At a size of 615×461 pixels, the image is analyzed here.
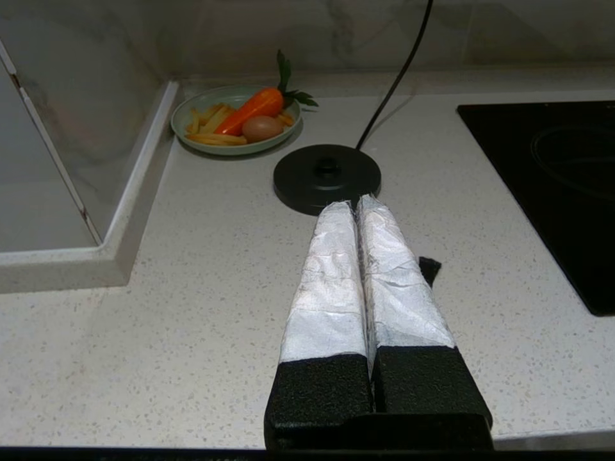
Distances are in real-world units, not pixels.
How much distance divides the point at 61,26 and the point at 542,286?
20.41 inches

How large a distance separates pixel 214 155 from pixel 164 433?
39.2 centimetres

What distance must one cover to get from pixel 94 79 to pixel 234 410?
1.139ft

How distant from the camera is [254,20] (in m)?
0.664

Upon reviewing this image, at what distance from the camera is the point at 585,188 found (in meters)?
0.531

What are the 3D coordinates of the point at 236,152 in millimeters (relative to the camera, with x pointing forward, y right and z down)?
(591, -99, -110)

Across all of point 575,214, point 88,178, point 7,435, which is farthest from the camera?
point 575,214

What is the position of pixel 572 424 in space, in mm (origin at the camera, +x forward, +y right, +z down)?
(323, 212, 155)

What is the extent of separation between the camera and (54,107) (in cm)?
34.9

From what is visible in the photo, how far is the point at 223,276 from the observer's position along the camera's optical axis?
0.440m

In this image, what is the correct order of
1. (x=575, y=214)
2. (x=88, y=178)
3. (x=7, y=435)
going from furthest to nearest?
(x=575, y=214) > (x=88, y=178) > (x=7, y=435)

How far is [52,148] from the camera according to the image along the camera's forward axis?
1.133 feet

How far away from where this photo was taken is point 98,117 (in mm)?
427

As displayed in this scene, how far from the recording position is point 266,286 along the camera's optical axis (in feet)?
1.411

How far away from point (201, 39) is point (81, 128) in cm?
36.2

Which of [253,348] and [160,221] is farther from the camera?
[160,221]

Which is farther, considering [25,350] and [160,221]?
[160,221]

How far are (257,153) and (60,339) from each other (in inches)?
13.68

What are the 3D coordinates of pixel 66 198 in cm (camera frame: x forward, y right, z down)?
(37.6, -21.5, -2.9)

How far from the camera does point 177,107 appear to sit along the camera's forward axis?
66.3cm

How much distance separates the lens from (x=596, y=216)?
491mm

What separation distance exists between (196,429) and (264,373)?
0.224 ft

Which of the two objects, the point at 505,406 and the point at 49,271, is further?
the point at 49,271
